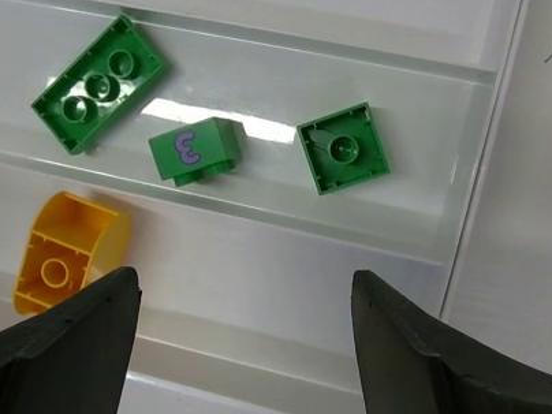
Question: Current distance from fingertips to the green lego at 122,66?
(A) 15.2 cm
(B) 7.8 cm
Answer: (A) 15.2 cm

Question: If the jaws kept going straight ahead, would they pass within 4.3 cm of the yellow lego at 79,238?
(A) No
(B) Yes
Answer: (A) No

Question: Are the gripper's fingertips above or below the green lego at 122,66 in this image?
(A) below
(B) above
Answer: (A) below

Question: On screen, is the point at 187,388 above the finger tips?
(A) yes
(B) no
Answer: (B) no

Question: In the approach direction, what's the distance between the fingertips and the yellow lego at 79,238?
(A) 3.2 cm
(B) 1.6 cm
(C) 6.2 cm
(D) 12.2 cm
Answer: (C) 6.2 cm

